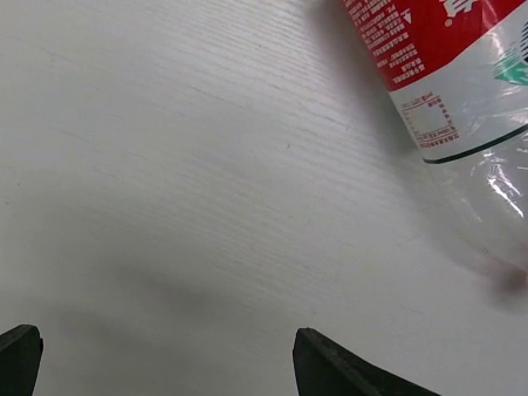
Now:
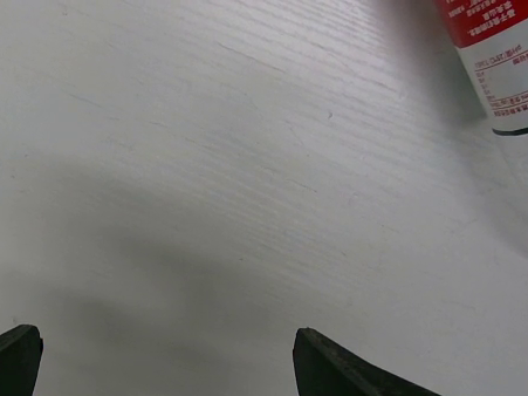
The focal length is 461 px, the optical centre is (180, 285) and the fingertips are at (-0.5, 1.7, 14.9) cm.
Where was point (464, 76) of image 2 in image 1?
[396, 113]
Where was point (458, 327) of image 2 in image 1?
[410, 331]
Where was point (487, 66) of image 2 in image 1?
[410, 107]
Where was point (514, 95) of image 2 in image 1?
[432, 131]
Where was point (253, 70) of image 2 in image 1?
[220, 108]
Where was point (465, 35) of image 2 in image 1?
[391, 82]
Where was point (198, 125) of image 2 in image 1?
[173, 156]
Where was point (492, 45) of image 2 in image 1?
[411, 90]
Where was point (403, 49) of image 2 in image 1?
[346, 89]
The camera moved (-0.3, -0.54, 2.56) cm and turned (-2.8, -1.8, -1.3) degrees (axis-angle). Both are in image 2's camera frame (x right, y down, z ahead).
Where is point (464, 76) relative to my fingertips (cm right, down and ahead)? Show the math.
Same point in image 1: (396, 113)
Lens distortion: small
Corrected for the turn = (396, 113) rotated by (2.8, 1.8, 1.3) degrees = (423, 89)
Shift in x = 423 − 464 = -41 px
Pixels from centre = 423 − 180 = 243 px
Depth = (focal length × move right − pixels from centre × move ahead) ÷ shift = (461 × (-0.3) − 243 × 2.56) ÷ (-41) = (-138.3 − 622.08) ÷ (-41) = -760.38 ÷ (-41) = 18.5 cm
Right of the camera ≈ 11.6 cm
Down from the camera ≈ -8.5 cm
Offset = (right, down, depth) − fingertips = (11.6, -8.5, 18.5) − (-0.5, 1.7, 14.9) = (12.1, -10.2, 3.6) cm
Between the fingers? no
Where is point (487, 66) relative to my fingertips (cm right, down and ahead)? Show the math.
Same point in image 1: (410, 107)
Lens distortion: small
Corrected for the turn = (410, 107) rotated by (2.8, 1.8, 1.3) degrees = (438, 83)
Shift in x = 438 − 487 = -49 px
Pixels from centre = 438 − 180 = 258 px
Depth = (focal length × move right − pixels from centre × move ahead) ÷ shift = (461 × (-0.3) − 258 × 2.56) ÷ (-49) = (-138.3 − 660.48) ÷ (-49) = -798.78 ÷ (-49) = 16.3 cm
Right of the camera ≈ 11.0 cm
Down from the camera ≈ -7.9 cm
Offset = (right, down, depth) − fingertips = (11.0, -7.9, 16.3) − (-0.5, 1.7, 14.9) = (11.5, -9.6, 1.4) cm
Between the fingers? no
